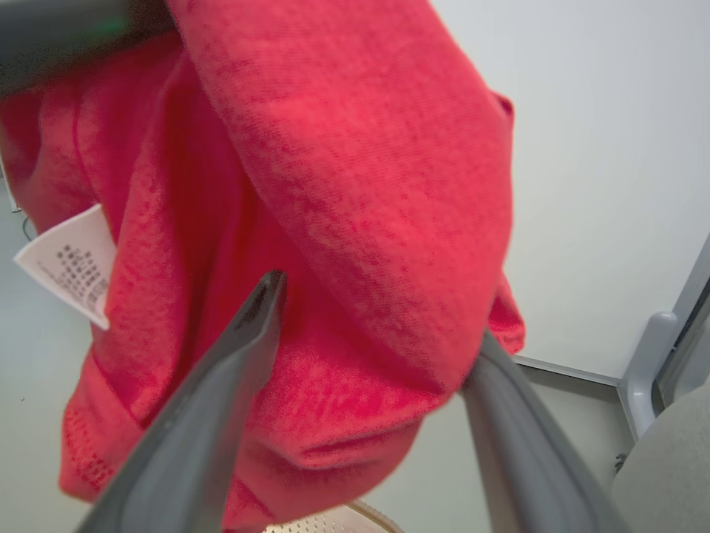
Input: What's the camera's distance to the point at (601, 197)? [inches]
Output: 21.5 inches
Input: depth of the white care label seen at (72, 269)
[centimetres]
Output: 8.6 centimetres
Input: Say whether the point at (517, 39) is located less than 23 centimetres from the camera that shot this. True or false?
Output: false
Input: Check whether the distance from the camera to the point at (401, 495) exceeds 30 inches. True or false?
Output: false
